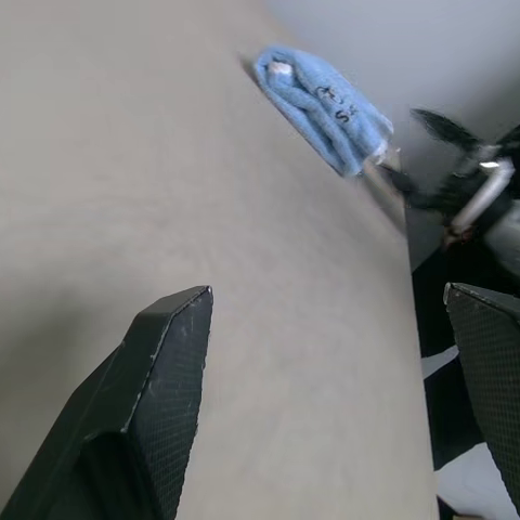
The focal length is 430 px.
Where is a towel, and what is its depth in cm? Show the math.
Pixel: (347, 130)
Edges: (264, 51), (378, 161)
Size in the image = sqrt((378 - 264)^2 + (161 - 51)^2) = 158 px
Physical size: about 15.6 cm
Depth = focal length * physical size / size in the image = 430 * 15.6 / 158 = 42.5 cm
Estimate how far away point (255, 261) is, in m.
0.23
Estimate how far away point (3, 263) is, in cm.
12.7
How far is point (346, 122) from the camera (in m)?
0.42
